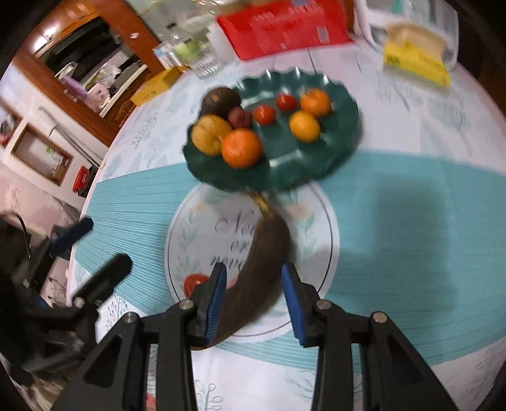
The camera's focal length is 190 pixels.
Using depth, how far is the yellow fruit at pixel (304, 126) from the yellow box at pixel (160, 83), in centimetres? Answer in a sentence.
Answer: The 3D distance between the yellow fruit at pixel (304, 126) and the yellow box at pixel (160, 83) comes to 54.4 cm.
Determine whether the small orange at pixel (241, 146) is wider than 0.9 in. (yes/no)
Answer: Yes
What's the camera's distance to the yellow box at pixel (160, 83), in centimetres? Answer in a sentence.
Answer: Seen from the camera, the yellow box at pixel (160, 83) lies at a depth of 44.9 cm.
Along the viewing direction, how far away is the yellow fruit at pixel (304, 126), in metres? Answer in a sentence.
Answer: Seen from the camera, the yellow fruit at pixel (304, 126) lies at a depth of 0.188 m.
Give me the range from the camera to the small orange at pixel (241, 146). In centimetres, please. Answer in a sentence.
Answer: The distance from the camera to the small orange at pixel (241, 146) is 19.5 cm.
